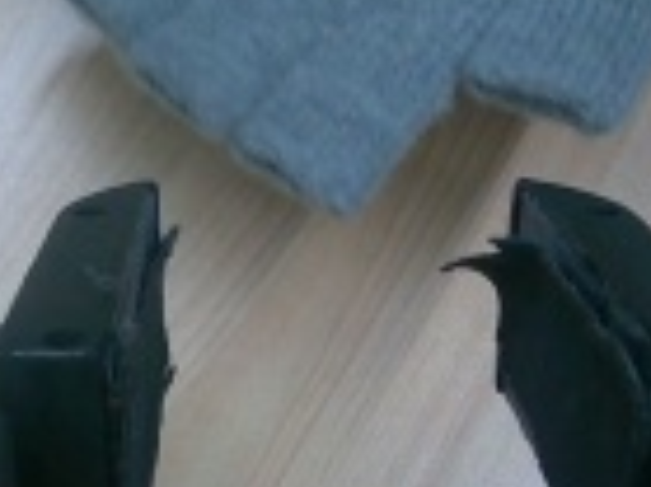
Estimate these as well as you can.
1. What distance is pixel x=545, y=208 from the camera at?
10.5 cm
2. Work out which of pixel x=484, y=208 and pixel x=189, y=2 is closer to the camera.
Pixel x=189, y=2
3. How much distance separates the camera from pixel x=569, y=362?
9.6 cm
